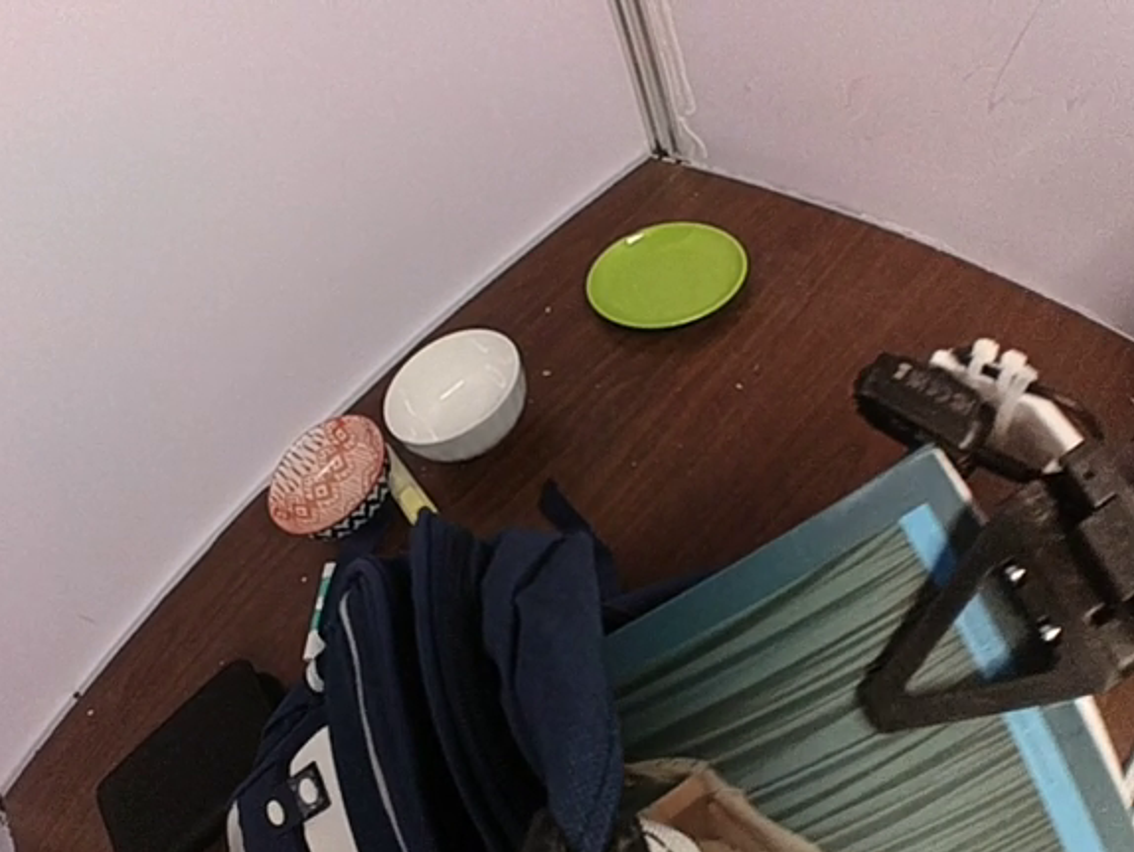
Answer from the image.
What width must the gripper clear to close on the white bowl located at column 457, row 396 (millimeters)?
roughly 116 mm
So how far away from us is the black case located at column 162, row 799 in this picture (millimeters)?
Its depth is about 426 mm.
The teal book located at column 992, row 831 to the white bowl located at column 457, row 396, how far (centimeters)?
I get 49.5 cm.
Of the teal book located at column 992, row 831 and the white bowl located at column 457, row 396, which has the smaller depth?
I'd say the teal book.
